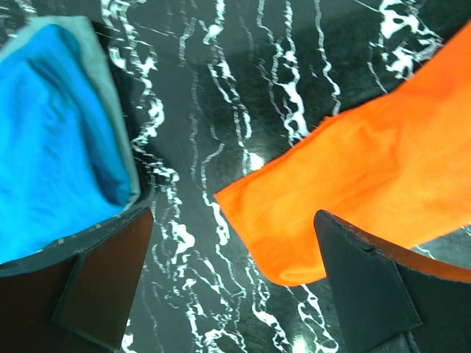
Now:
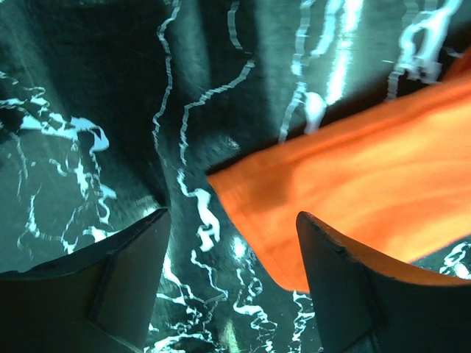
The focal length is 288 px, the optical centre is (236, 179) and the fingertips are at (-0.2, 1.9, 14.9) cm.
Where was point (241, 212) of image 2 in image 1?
[232, 216]
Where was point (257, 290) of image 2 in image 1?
[266, 294]
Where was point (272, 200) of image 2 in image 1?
[243, 207]
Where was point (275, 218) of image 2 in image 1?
[249, 219]
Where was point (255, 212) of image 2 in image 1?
[238, 215]
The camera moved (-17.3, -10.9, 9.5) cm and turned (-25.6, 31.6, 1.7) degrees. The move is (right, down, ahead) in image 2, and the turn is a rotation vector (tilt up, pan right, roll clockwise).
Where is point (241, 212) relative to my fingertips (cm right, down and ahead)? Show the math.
Same point in image 1: (232, 216)
Lens distortion: small
With the camera's turn undone = (232, 216) rotated by (25.6, -31.6, -1.7) degrees = (44, 77)
Parallax in x = 44 - 241 = -197 px
Pixels from centre = 44 - 236 = -192 px
Depth = (focal length × move right - pixels from centre × move ahead) / parallax = (288 × (-17.3) - (-192) × 9.5) / (-197) = (-4982.4 - (-1824)) / (-197) = -3158.4 / (-197) = 16.0 cm
Right of the camera = (x - centre x) × depth / focal length = (241 - 236) × 16.0 / 288 = 0.3 cm
Down from the camera = (y - centre y) × depth / focal length = (212 - 179) × 16.0 / 288 = 1.8 cm
From the fingertips = (right, down, depth) - fingertips = (0.3, 1.8, 16.0) - (-0.2, 1.9, 14.9) = (0.5, -0.1, 1.1) cm
Would the fingertips close on that exact spot? maybe
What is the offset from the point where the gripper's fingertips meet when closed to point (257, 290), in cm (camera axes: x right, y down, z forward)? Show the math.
Same point in image 1: (266, 294)
Lens distortion: small
With the camera's turn undone = (266, 294) rotated by (25.6, -31.6, -1.7) degrees = (100, 162)
Parallax in x = 100 - 257 = -157 px
Pixels from centre = 100 - 236 = -136 px
Depth = (focal length × move right - pixels from centre × move ahead) / parallax = (288 × (-17.3) - (-136) × 9.5) / (-157) = (-4982.4 - (-1292)) / (-157) = -3690.4 / (-157) = 23.5 cm
Right of the camera = (x - centre x) × depth / focal length = (257 - 236) × 23.5 / 288 = 1.7 cm
Down from the camera = (y - centre y) × depth / focal length = (290 - 179) × 23.5 / 288 = 9.1 cm
From the fingertips = (right, down, depth) - fingertips = (1.7, 9.1, 23.5) - (-0.2, 1.9, 14.9) = (1.9, 7.2, 8.6) cm
Would the fingertips close on that exact spot? no
